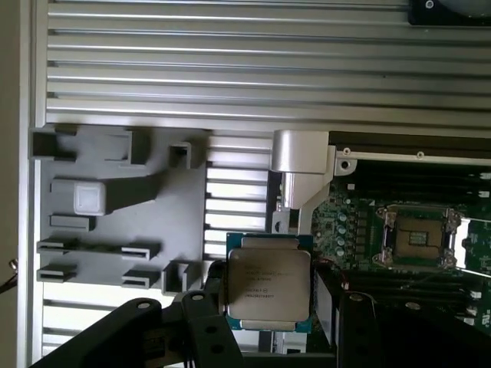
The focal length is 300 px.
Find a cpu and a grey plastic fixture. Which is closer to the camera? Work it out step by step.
Cpu: at (268, 282), depth ≈ 14.6 cm
Grey plastic fixture: at (107, 206), depth ≈ 24.5 cm
Comparison: 14.6 < 24.5
Closer to the camera: cpu
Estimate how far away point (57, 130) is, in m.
0.349
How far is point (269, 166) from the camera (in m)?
0.365
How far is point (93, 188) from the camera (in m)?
0.241
